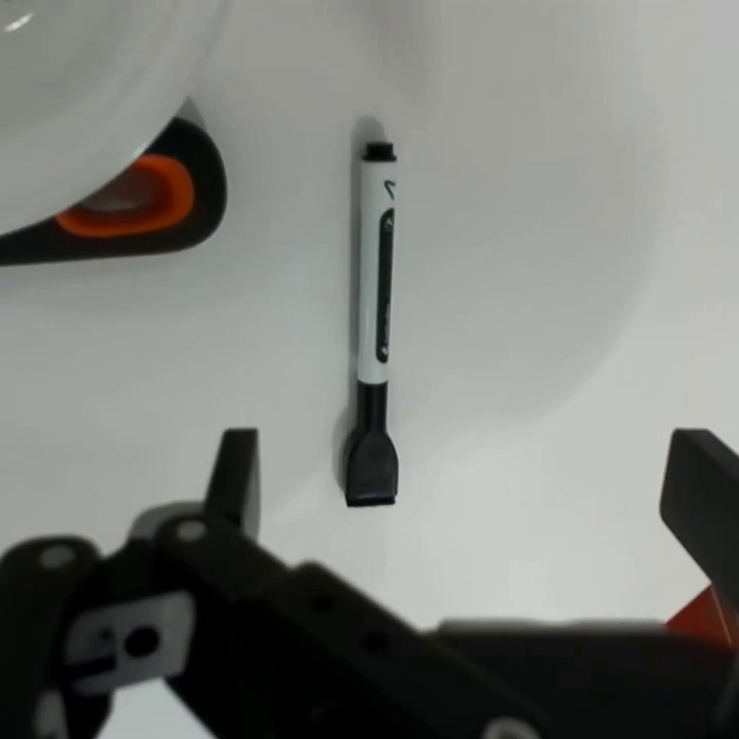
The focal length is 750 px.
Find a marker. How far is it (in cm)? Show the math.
Location: (368, 453)
Edges: (371, 144), (371, 505)
Size in pixels = 505 − 144 = 361 px
Actual size ≈ 12.6 cm
Depth = focal length × actual size / size in pixels = 750 × 12.6 / 361 = 26.2 cm
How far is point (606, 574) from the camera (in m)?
0.311
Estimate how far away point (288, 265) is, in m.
0.244
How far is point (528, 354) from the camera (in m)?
0.266
